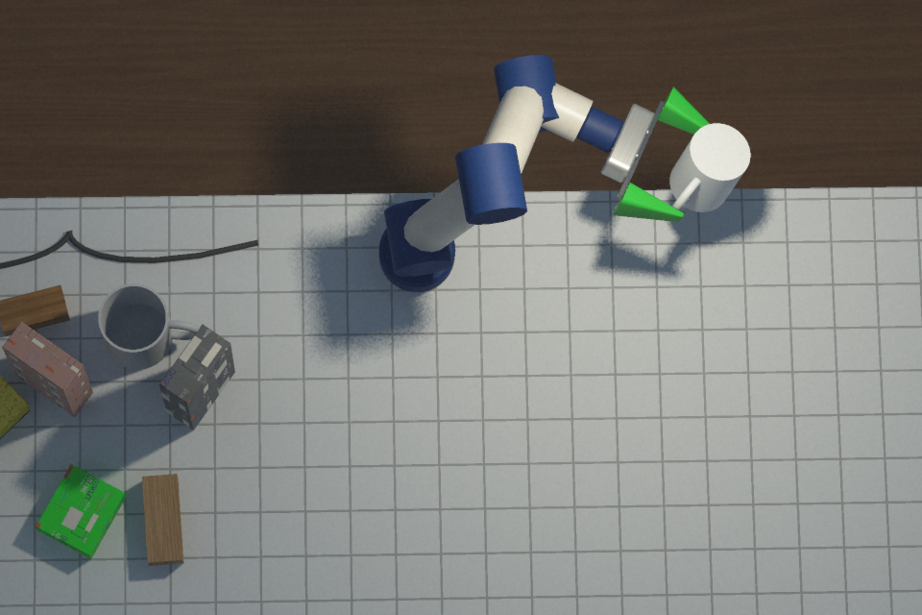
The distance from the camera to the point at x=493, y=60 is 5.09 m.
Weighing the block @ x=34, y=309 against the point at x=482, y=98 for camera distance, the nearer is the block @ x=34, y=309.
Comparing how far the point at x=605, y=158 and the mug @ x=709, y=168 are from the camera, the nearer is the mug @ x=709, y=168.
